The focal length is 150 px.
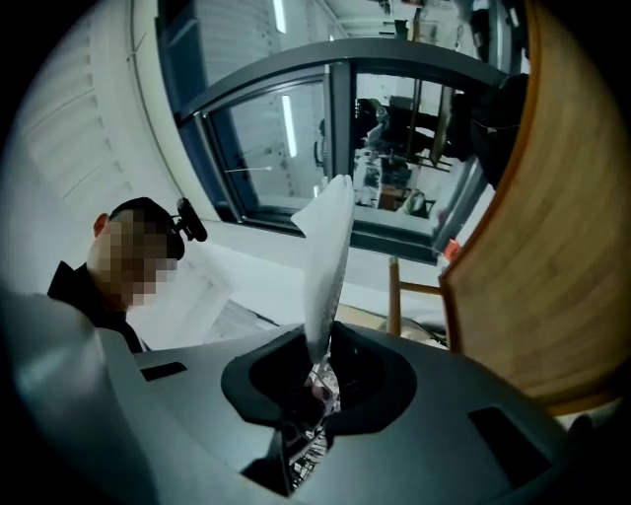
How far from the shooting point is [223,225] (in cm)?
117.7

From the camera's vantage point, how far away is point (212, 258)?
1.366 meters

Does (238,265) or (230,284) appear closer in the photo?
(238,265)

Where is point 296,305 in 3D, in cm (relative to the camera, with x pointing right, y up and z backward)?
(-22.7, -53.5, -139.8)

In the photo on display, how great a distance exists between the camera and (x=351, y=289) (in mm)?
794

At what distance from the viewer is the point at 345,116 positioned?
44.2 centimetres

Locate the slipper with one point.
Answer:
(327,260)

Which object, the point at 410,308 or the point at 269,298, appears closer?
the point at 410,308

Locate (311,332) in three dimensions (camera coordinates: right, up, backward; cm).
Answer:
(-0.6, -5.6, -9.3)

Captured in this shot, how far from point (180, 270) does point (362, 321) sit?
2.201 metres

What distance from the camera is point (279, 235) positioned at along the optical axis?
39.98 inches

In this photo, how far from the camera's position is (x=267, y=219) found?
107.0cm

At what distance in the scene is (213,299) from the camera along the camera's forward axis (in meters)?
1.909

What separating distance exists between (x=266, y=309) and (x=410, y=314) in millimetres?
2047

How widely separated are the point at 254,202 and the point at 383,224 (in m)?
1.009

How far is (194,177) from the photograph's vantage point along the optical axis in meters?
0.860

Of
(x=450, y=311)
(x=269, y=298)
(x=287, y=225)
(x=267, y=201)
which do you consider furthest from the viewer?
(x=269, y=298)

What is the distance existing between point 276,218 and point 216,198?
55.0cm
